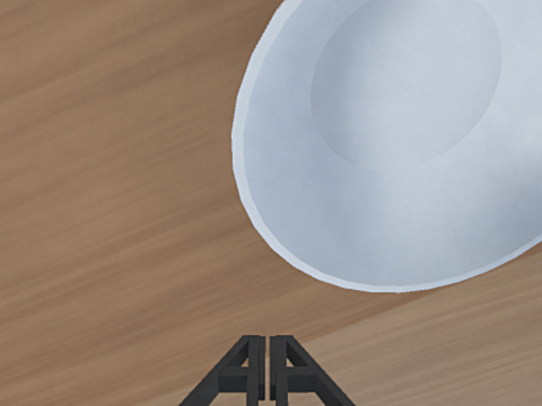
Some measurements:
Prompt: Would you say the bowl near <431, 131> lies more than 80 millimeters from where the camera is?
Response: yes

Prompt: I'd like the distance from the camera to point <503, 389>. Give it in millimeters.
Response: Roughly 313 millimeters from the viewpoint.

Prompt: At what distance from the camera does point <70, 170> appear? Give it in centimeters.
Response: 18.3 centimeters.

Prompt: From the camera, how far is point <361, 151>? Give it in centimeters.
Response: 19.1 centimeters or so.

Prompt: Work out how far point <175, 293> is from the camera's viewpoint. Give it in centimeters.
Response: Around 22.3 centimeters.

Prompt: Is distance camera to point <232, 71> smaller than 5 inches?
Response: no

